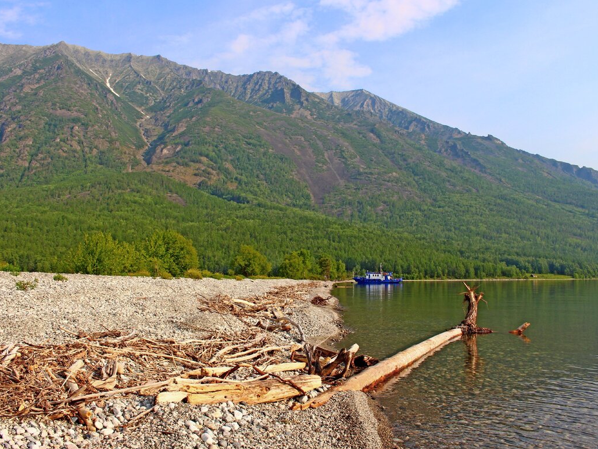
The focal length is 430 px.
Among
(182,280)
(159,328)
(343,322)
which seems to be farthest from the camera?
(182,280)

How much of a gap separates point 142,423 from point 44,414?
278cm

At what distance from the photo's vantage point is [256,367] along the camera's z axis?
1937 centimetres

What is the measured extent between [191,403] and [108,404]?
2.67 metres

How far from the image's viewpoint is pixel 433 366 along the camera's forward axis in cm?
2736

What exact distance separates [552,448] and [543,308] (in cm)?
5654

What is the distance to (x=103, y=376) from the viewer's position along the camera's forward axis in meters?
16.1

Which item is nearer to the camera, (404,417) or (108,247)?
(404,417)

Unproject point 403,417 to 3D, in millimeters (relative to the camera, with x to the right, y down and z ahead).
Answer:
(4404, 8209, 18374)

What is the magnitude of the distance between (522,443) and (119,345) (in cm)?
1756

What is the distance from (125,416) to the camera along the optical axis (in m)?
13.3

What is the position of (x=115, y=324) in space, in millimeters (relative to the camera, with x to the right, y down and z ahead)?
(-11231, 6170, 26178)

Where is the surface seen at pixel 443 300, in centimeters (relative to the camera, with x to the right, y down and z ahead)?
(2621, 1382, 7868)

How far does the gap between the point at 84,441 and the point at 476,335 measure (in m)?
35.9

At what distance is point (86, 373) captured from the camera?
53.2 feet

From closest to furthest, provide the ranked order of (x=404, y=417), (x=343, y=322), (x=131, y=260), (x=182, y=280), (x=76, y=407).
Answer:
(x=76, y=407)
(x=404, y=417)
(x=343, y=322)
(x=182, y=280)
(x=131, y=260)

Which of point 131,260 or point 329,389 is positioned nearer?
point 329,389

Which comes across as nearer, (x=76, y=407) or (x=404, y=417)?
(x=76, y=407)

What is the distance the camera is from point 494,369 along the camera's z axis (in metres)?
27.0

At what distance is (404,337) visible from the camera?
3786 centimetres

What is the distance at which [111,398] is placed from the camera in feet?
46.7

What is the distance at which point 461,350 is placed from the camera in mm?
32736

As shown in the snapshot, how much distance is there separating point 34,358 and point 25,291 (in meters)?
17.3
